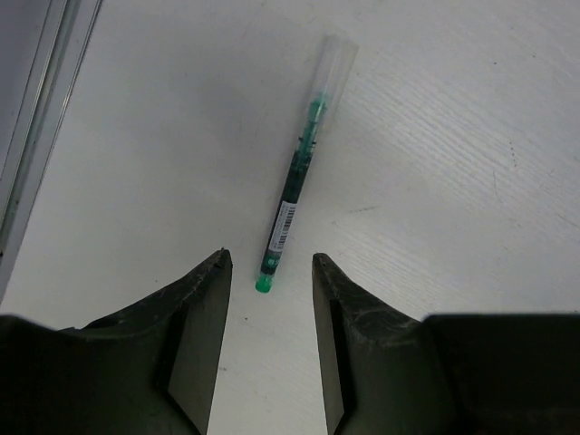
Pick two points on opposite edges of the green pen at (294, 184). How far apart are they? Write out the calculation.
Actual size ≈ 14.2 cm
Edges: (259, 291), (343, 39)
Size in the image = √((343 − 259)² + (291 − 39)²) = 266 px
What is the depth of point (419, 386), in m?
0.037
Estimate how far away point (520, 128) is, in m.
0.171
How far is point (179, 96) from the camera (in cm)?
18.6
